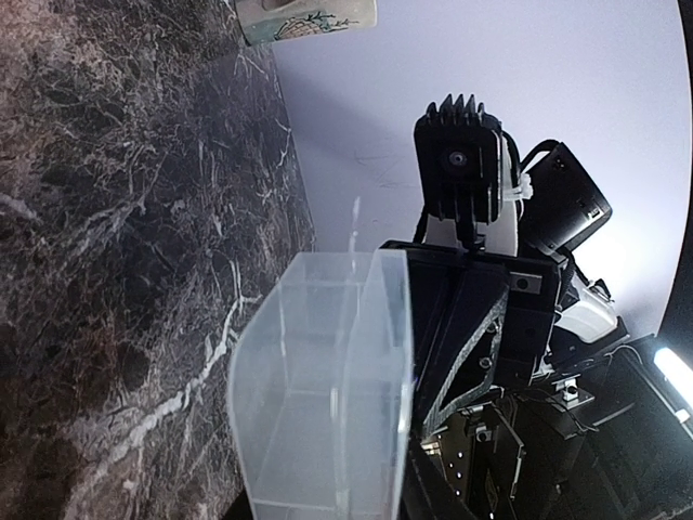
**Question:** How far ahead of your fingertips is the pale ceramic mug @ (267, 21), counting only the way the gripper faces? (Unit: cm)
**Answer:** The pale ceramic mug @ (267, 21) is 32.4 cm ahead.

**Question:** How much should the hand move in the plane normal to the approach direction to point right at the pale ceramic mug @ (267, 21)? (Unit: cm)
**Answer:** The in-plane displacement from the gripper axis to the pale ceramic mug @ (267, 21) amounts to 7.4 cm to the left and 17.9 cm up.

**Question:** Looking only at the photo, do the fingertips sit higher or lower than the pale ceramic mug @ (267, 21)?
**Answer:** The fingertips are lower in the photo.

